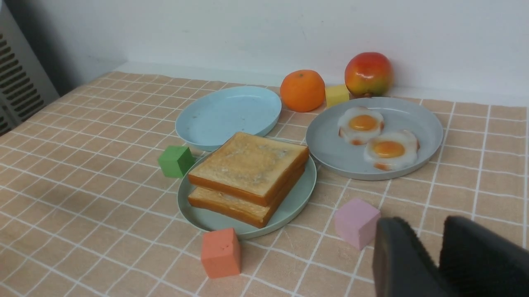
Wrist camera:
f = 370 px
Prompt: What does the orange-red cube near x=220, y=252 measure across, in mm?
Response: 44

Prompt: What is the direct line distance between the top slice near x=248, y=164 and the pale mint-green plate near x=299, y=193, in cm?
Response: 7.6

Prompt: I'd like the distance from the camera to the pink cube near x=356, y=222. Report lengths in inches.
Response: 15.5

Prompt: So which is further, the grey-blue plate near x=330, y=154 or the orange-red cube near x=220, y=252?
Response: grey-blue plate

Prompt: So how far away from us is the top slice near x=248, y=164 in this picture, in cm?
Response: 48.8

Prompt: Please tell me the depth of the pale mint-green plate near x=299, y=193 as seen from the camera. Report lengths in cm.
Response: 48.8

